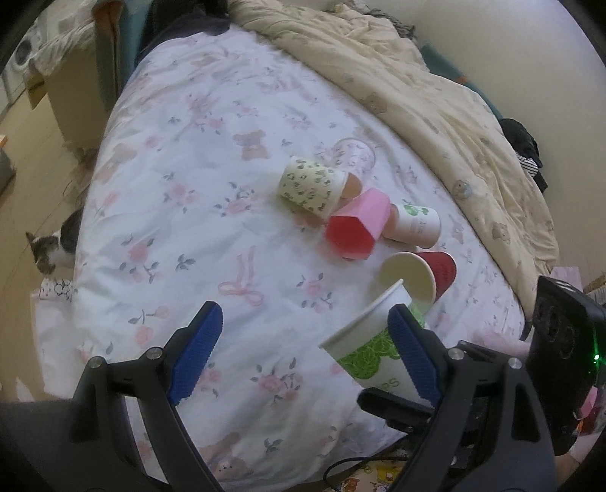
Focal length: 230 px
<question>Need depth of the spot at x=224, y=154 from the camera.</question>
<answer>292 millimeters</answer>
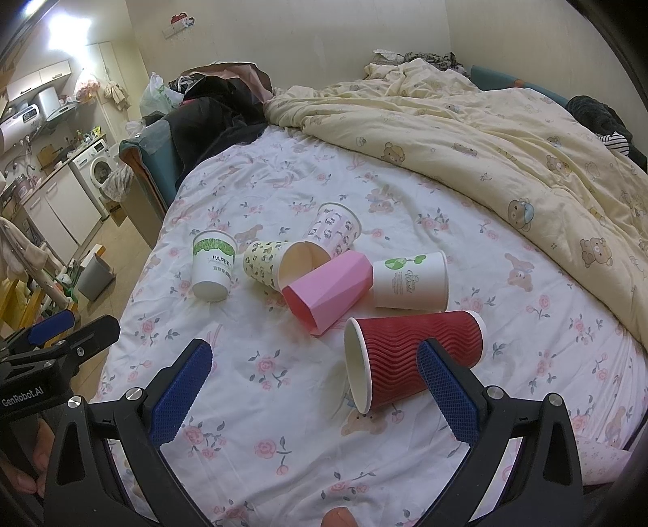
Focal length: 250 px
<question>Need depth of the spot at x=461, y=107 from the camera.</question>
<answer>591 millimeters</answer>
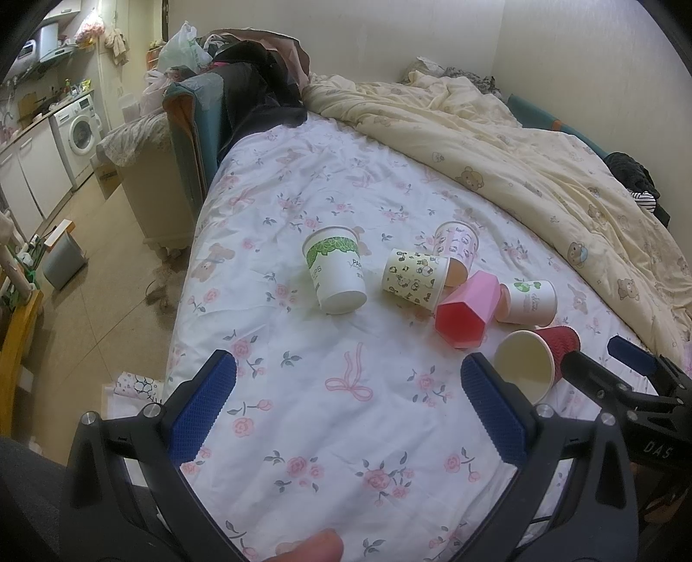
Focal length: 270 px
<question>Need depth of the spot at x=466, y=327 from the camera.</question>
<answer>275 millimeters</answer>
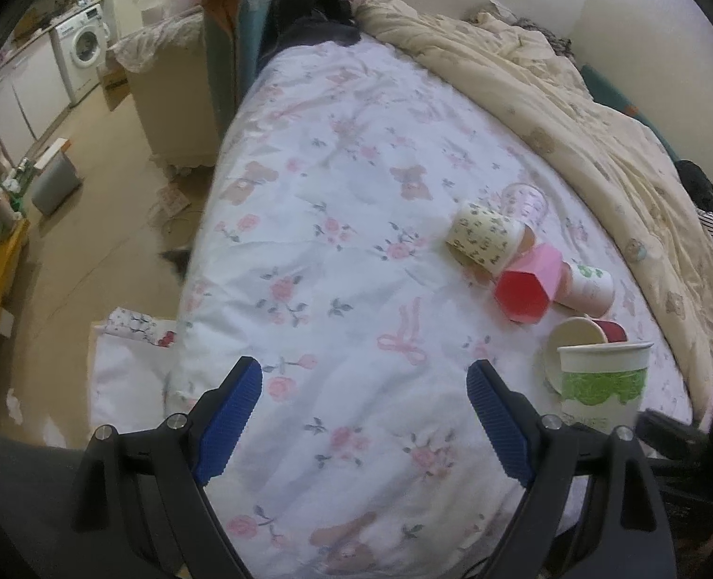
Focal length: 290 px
<question>Need depth of the spot at x=404, y=483 from the camera.</question>
<answer>192 millimeters</answer>
